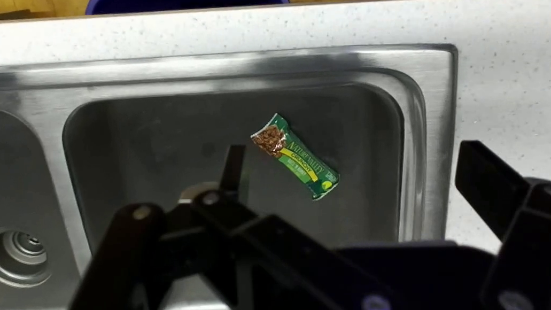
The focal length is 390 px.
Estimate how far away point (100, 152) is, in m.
0.49
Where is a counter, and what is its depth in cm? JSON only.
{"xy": [537, 85], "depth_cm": 38.6}
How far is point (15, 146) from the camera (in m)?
0.46
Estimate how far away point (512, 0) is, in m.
0.36
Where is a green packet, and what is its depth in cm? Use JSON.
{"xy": [299, 157], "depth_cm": 52.7}
